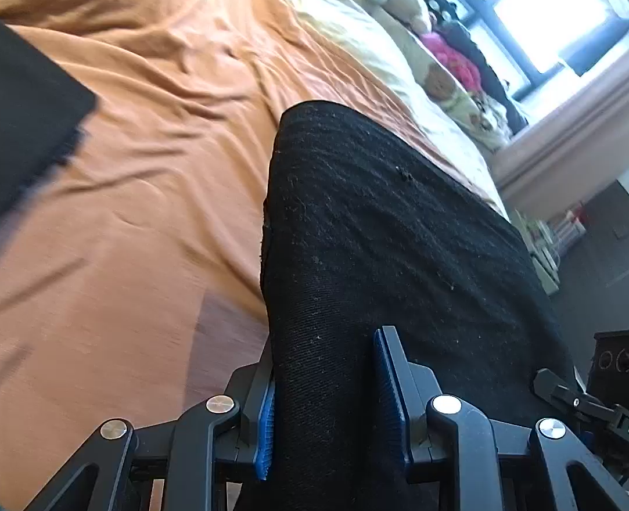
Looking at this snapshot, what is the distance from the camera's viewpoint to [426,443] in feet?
0.226

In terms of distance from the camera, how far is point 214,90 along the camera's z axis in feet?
1.376

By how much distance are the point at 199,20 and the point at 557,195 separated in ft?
6.832

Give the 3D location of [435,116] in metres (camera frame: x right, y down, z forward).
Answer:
(0.491, -0.563, 1.324)

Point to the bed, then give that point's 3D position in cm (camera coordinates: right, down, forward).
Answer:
(140, 142), at (-16.8, -10.7, 30.4)

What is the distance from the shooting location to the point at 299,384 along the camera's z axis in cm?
9.7

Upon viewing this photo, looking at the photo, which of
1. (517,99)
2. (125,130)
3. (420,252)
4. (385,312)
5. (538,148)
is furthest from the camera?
(517,99)

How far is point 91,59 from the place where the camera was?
0.995ft

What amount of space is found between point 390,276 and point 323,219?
3.5 centimetres

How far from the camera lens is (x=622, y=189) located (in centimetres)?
164.6

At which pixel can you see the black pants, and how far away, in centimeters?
(384, 258), 14.4 centimeters

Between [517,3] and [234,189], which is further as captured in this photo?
[517,3]

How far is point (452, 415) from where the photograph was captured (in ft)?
0.233

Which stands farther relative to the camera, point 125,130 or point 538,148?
point 538,148

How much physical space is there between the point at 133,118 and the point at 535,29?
284.9 centimetres

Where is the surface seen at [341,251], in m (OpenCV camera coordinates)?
(0.010, -0.001, 0.133)

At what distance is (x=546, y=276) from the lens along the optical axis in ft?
5.729

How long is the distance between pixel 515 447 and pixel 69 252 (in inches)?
10.31

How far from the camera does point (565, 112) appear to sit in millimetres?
1426
